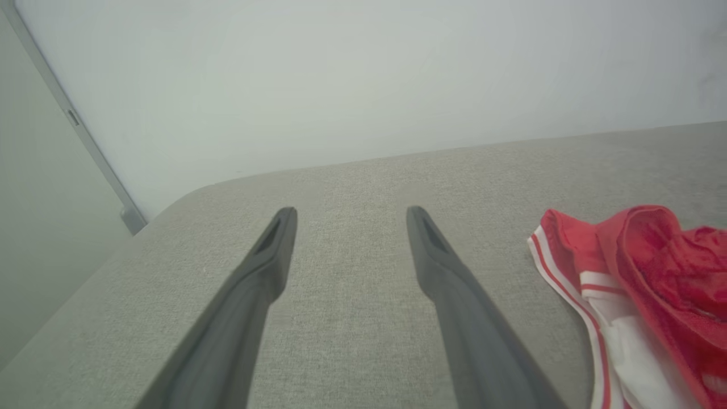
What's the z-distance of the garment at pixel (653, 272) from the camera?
6.0 in.

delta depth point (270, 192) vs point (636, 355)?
11.6 in.

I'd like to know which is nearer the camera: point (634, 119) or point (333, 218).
Point (333, 218).

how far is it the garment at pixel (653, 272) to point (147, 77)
33.9 in.

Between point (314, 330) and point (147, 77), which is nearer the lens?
Point (314, 330).

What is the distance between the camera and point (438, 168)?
15.9 in.

